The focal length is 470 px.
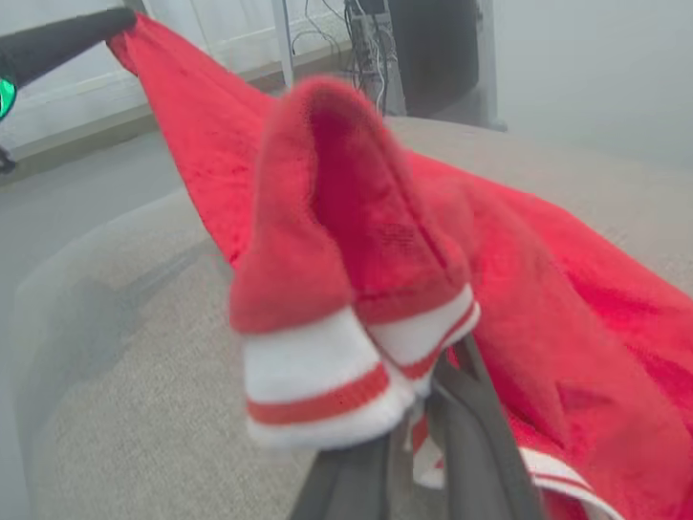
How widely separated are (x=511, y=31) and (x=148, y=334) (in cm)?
71.6

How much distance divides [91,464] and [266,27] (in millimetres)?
1750

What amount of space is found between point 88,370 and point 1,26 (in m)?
1.606

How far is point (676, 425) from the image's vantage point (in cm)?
13.5

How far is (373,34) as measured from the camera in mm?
1148

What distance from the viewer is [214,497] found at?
221 mm

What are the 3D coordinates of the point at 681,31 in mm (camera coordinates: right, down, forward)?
(415, -285, 515)

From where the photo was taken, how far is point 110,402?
0.292 meters

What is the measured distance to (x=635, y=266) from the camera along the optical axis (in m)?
0.215

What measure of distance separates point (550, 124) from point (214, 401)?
0.716 meters

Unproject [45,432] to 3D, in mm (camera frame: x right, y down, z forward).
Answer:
(-171, 98, 297)

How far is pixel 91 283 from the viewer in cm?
40.9

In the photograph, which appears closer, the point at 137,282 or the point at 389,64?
the point at 137,282

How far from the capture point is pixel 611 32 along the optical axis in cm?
59.2

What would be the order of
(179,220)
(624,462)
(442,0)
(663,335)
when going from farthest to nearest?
(442,0), (179,220), (663,335), (624,462)

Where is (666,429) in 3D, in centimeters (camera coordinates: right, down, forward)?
(9.7, 5.2, 13.4)

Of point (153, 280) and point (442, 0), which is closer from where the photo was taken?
point (153, 280)

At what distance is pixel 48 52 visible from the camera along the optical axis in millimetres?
283

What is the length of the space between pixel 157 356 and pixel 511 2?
2.387 feet

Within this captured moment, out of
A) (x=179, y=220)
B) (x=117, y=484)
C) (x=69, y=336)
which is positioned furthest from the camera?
(x=179, y=220)

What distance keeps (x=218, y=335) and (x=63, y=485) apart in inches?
4.04

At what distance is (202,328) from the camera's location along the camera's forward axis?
312 millimetres
